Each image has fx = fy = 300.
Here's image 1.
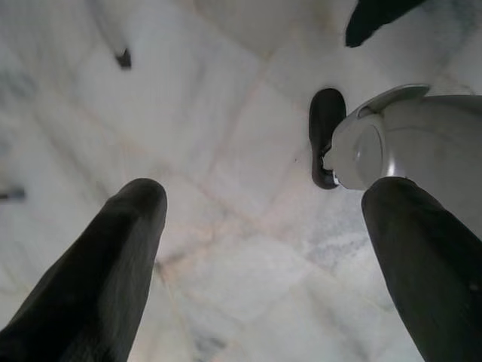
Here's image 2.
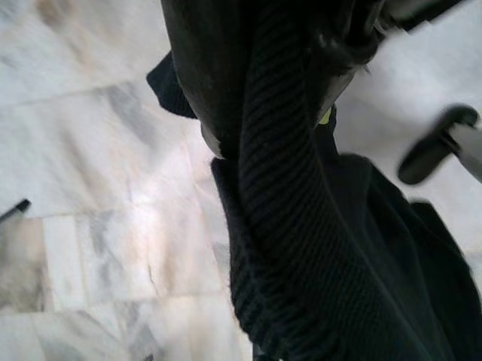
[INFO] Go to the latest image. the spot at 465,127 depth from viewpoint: 0.535 m
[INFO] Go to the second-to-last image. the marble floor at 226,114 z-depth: 0.585 m
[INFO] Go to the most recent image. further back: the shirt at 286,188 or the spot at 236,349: the spot at 236,349
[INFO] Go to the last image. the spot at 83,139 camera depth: 0.801 m
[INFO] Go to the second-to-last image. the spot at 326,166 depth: 0.555 m
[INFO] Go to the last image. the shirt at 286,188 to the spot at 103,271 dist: 0.956 m
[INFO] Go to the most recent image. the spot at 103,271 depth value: 0.881 m
